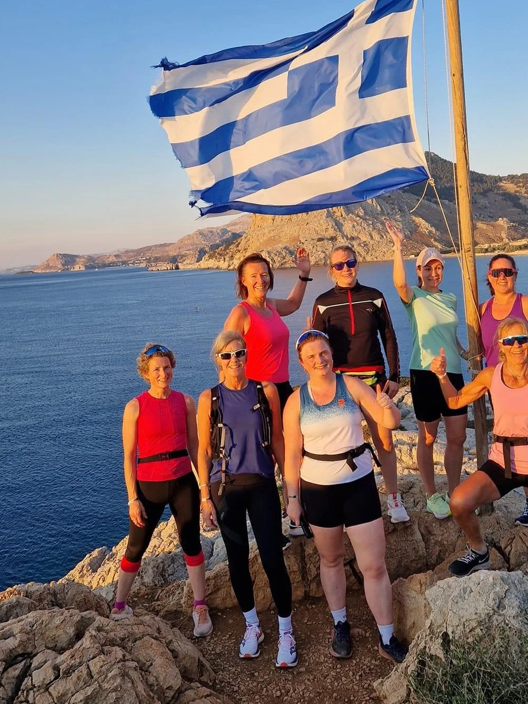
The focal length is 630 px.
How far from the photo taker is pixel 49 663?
4.48 meters

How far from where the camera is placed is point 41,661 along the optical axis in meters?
4.54

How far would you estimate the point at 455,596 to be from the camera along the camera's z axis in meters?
4.09

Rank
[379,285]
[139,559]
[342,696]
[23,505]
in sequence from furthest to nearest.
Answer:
[379,285], [23,505], [139,559], [342,696]

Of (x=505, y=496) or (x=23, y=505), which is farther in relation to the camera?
(x=23, y=505)

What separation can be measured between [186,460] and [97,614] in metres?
1.38

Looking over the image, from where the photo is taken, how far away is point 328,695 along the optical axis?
4.70m

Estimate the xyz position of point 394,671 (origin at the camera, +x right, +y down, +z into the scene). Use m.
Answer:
(0.89, 2.15, 4.39)

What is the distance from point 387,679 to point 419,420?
2192 millimetres

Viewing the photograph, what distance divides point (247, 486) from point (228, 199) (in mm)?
3849

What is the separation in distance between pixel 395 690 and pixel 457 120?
15.6ft

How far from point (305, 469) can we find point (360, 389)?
0.68 meters

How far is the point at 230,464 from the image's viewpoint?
485 cm

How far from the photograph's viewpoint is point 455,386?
535 cm

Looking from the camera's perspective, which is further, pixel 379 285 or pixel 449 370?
pixel 379 285

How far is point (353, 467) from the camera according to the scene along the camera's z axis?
4.35 m

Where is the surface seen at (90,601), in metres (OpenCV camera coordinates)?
(-1.45, 2.09, 5.68)

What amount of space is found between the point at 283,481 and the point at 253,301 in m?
1.55

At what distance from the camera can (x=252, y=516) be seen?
491 cm

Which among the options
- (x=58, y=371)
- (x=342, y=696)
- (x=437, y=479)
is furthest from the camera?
(x=58, y=371)

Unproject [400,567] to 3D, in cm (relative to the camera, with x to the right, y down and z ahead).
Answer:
(125, 195, 581)

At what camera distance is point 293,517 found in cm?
465

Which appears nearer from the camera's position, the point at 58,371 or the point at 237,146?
the point at 237,146
